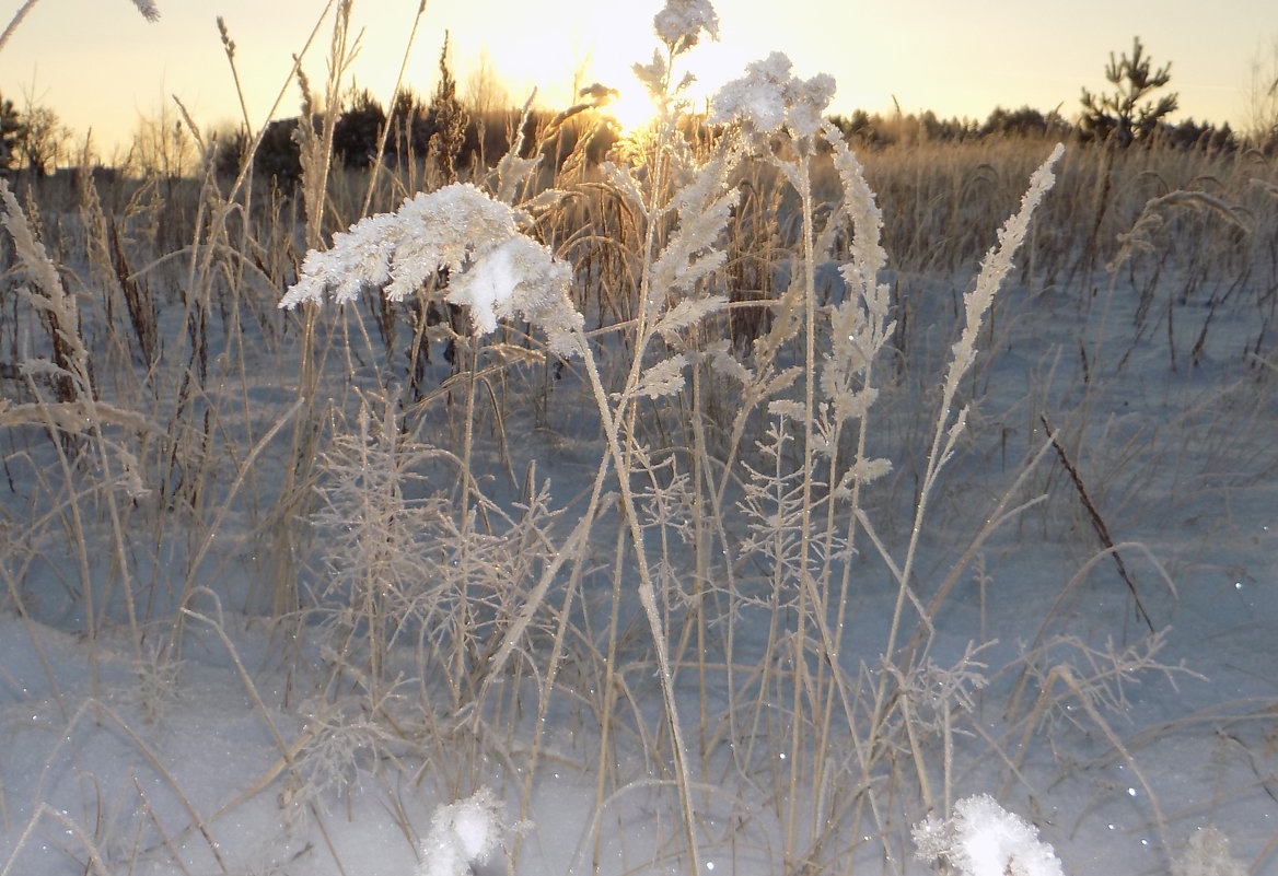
### Looking at this photo, what's the depth of the clump of snow on plant at column 451, row 249? Use centimetres.
The depth is 62.3 centimetres.

